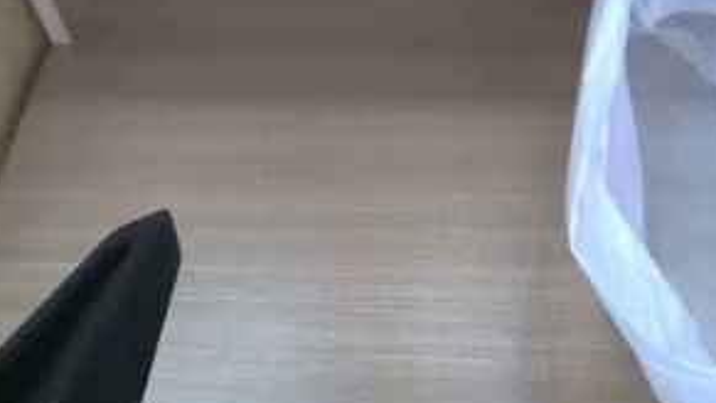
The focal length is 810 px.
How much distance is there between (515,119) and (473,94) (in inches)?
1.44

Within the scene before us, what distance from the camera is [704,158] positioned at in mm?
528

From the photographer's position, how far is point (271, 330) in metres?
0.465

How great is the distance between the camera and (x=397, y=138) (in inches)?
21.91

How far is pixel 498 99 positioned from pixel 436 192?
97mm

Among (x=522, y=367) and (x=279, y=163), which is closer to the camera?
(x=522, y=367)

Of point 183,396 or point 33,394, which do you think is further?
point 183,396

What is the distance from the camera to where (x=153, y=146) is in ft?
1.837

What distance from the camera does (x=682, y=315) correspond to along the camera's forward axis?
0.351 m

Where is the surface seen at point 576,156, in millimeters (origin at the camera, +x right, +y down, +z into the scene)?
(110, -22, 400)

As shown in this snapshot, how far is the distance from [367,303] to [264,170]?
0.125 meters

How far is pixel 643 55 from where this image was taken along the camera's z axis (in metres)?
0.589

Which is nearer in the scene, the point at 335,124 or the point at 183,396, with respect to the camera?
the point at 183,396

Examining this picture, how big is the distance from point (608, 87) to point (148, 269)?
344 millimetres

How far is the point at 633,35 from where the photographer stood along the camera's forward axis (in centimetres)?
59.8

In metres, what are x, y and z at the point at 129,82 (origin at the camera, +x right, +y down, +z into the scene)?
(-0.165, -0.085, 0.601)

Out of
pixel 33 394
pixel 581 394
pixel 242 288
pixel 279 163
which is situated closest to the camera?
pixel 33 394

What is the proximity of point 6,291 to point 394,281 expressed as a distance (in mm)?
234

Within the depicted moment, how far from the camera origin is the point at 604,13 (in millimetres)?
436

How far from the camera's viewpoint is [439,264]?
49.1cm

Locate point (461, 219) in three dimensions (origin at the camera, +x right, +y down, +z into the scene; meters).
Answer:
(0.066, 0.013, 0.511)

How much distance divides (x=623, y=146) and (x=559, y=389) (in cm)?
14.0

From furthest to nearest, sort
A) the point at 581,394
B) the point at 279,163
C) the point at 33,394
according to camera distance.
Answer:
the point at 279,163
the point at 581,394
the point at 33,394
